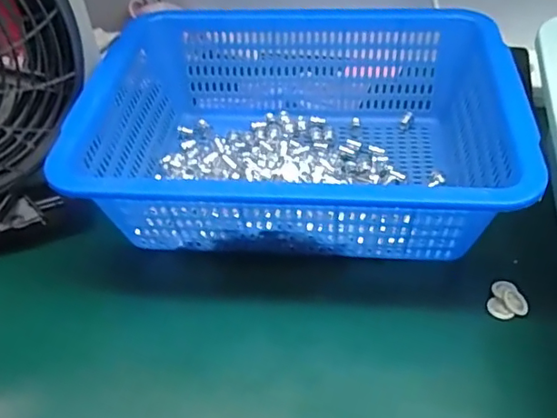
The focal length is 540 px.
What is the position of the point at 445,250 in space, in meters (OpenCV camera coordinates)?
(0.131, 0.033, 0.421)

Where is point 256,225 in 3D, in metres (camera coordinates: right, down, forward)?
(-0.016, 0.013, 0.415)

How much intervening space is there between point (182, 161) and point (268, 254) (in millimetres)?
130

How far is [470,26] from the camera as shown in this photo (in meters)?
0.518

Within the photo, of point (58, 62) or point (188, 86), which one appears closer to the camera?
point (58, 62)

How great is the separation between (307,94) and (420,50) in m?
0.122

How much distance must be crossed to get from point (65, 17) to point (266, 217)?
231mm

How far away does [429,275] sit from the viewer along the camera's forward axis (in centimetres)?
46.4

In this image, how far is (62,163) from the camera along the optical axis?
1.327 feet

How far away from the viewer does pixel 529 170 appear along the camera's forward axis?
14.25 inches

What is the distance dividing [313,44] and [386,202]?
266 millimetres

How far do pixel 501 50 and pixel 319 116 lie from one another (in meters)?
0.190

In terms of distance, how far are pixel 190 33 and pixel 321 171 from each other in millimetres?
206

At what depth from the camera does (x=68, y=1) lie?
45.5 centimetres

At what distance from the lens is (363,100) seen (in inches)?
22.86

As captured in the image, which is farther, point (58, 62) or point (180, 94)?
point (180, 94)

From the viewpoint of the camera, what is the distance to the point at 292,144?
545 millimetres

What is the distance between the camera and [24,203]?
20.00 inches

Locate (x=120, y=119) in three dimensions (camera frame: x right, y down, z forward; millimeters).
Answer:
(-138, -78, 489)

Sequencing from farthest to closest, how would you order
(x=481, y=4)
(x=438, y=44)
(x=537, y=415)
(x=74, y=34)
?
(x=481, y=4) → (x=438, y=44) → (x=74, y=34) → (x=537, y=415)

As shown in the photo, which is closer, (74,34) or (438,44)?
(74,34)

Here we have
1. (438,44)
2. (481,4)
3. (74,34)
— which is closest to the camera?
(74,34)

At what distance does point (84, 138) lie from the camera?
430mm
